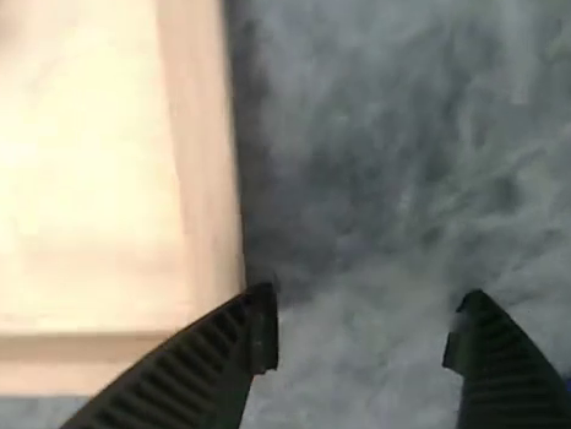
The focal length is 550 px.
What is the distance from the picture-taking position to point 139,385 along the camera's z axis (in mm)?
93

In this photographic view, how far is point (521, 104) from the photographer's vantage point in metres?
0.101

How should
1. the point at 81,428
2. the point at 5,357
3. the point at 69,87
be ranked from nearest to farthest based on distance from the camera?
the point at 81,428
the point at 69,87
the point at 5,357

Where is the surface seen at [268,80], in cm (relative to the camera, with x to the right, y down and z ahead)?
(-0.3, -2.5, 10.2)

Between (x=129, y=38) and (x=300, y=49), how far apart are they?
0.101 ft

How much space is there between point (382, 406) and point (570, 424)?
0.183ft

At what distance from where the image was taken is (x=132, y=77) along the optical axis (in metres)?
0.103

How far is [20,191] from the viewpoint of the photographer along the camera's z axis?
11.4cm

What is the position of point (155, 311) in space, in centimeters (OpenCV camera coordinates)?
(-2.9, 2.2, 12.5)

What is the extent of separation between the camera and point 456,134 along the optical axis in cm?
10.4

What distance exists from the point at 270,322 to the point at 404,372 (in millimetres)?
38

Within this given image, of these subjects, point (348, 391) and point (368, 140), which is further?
point (348, 391)

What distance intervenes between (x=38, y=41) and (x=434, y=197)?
0.262 ft

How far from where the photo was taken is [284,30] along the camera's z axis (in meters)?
0.098

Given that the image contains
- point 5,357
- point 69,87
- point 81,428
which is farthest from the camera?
point 5,357

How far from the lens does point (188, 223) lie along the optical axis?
11.4 cm

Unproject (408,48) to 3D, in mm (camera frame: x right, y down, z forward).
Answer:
(22, -30, 98)

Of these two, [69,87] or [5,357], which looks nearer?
[69,87]

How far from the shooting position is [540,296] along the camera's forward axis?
4.67 inches

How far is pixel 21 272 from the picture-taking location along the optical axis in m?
0.122

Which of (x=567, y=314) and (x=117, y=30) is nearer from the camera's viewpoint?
(x=117, y=30)

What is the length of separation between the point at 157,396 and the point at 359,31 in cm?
7.1

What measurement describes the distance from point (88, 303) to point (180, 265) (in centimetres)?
2.3
